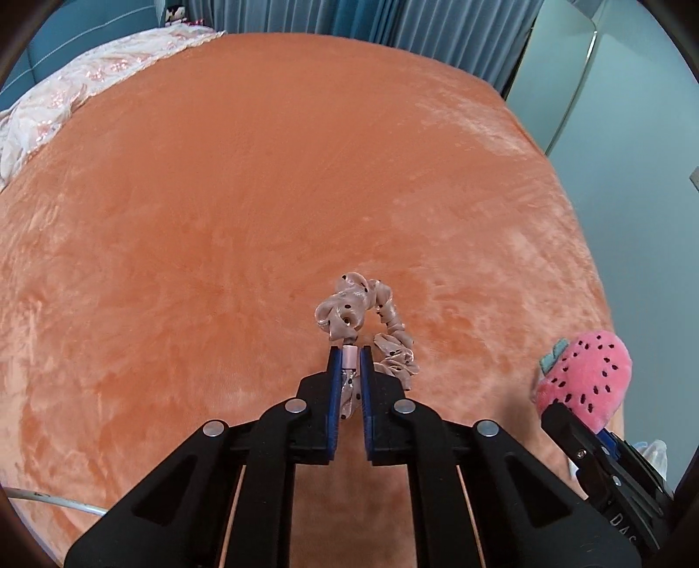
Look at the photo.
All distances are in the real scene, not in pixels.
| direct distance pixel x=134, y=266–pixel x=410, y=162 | 35.7cm. |
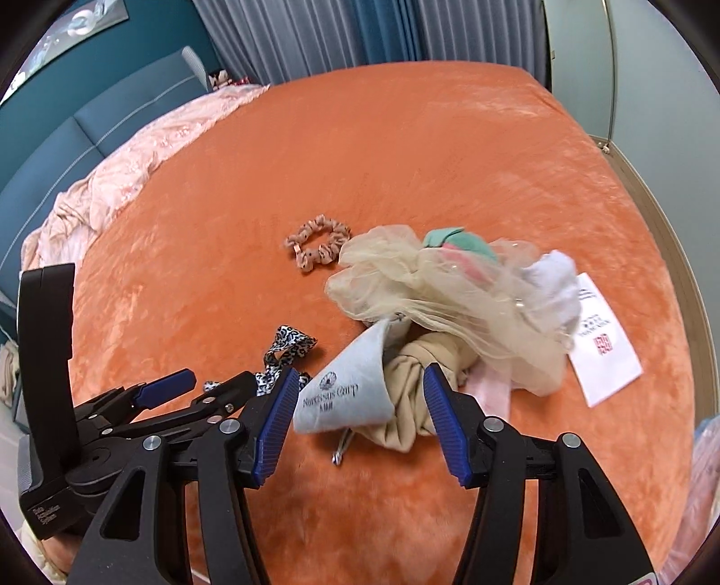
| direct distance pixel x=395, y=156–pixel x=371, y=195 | 11.2cm. |
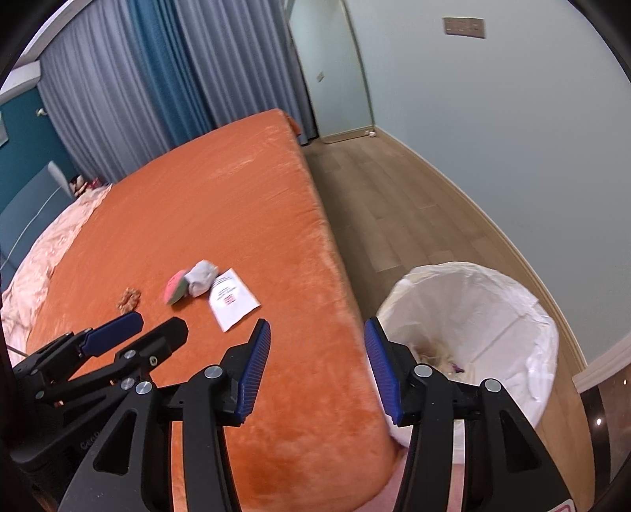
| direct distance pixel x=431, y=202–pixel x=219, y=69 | 182.3cm. |
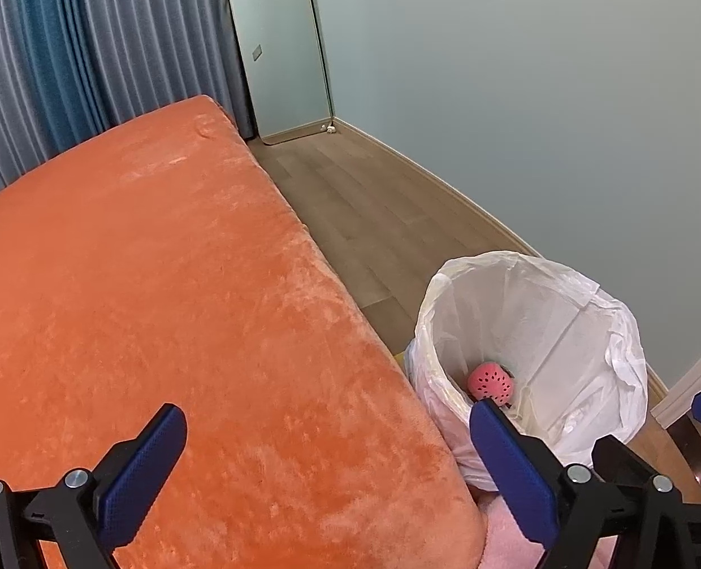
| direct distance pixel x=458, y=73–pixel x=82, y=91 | 187.2cm. |
